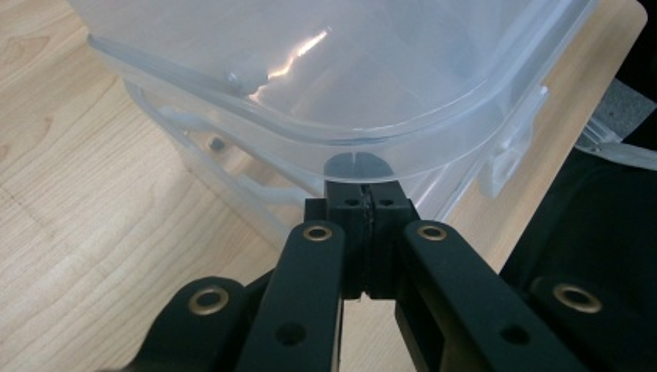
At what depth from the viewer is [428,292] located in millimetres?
65

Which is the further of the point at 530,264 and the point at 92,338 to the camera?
the point at 530,264

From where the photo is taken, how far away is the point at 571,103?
1.187 ft

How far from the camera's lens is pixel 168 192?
25.8cm

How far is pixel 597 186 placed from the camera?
0.325 metres

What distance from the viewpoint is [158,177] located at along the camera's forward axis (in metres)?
0.261

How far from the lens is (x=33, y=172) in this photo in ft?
0.805

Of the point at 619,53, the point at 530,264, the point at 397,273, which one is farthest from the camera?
the point at 619,53

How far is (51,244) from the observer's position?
23.4 cm

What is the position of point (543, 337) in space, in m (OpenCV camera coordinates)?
(0.031, 0.022, 0.049)

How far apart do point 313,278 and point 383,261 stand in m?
0.030

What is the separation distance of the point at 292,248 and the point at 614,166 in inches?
16.30

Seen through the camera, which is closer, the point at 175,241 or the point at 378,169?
the point at 378,169

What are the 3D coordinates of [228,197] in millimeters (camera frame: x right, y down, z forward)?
(-79, 9, 265)

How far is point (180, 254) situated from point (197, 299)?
8.15 inches

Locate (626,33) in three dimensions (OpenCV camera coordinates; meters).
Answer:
(0.367, -0.188, 0.411)

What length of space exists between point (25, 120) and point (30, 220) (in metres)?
0.081

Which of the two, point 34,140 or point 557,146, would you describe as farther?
point 557,146

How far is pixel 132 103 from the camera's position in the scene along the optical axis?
0.275 metres

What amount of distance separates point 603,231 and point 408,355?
20.1 cm

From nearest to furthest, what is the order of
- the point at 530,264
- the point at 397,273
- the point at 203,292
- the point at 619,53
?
1. the point at 203,292
2. the point at 397,273
3. the point at 530,264
4. the point at 619,53

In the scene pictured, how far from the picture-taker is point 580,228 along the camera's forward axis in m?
0.299

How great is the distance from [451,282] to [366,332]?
21.3cm
